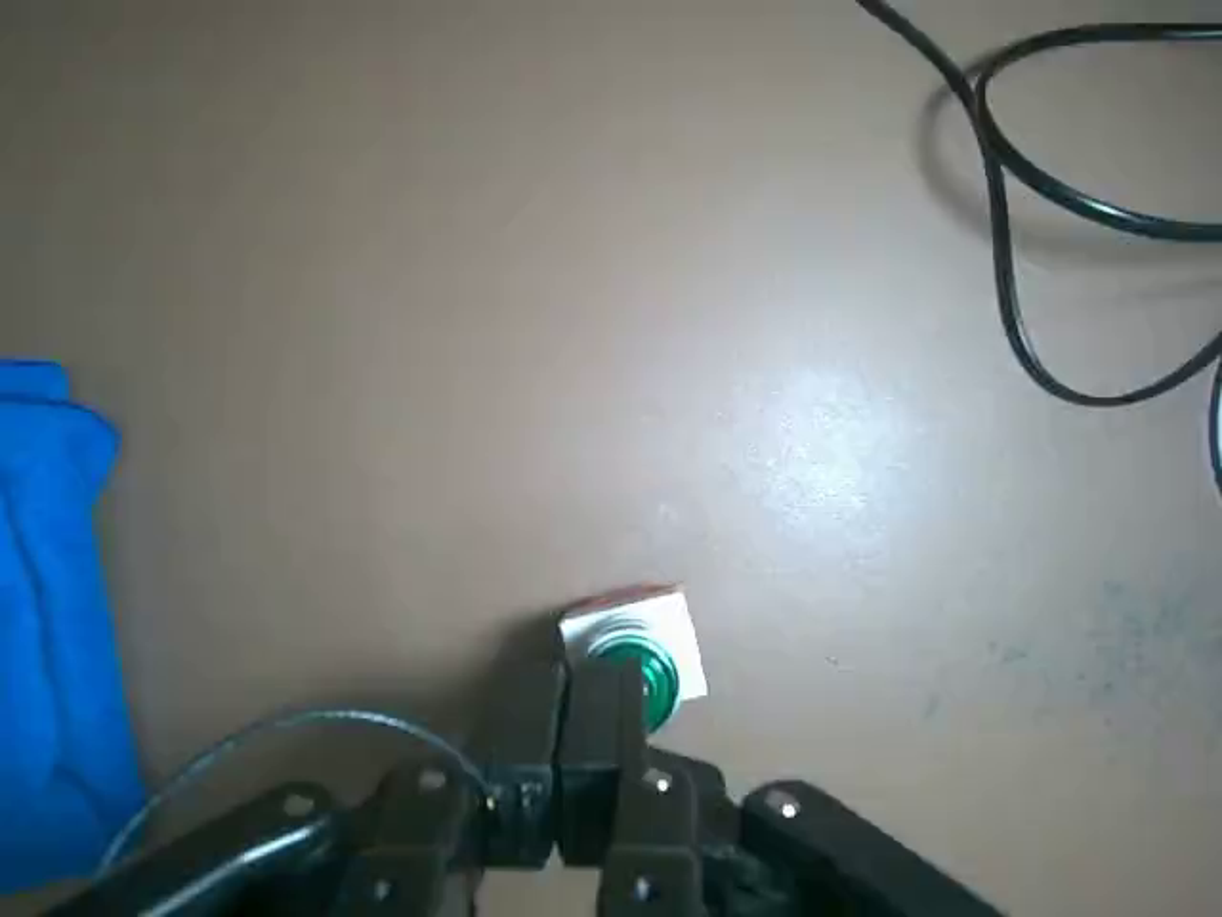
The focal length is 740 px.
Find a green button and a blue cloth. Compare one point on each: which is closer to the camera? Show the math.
Green button: pixel (659, 692), depth ≈ 18.0 cm
Blue cloth: pixel (58, 631), depth ≈ 23.9 cm
Comparison: 18.0 < 23.9
Closer: green button
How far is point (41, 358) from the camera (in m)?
0.26
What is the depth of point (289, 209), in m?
0.26
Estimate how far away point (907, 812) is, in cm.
25.3
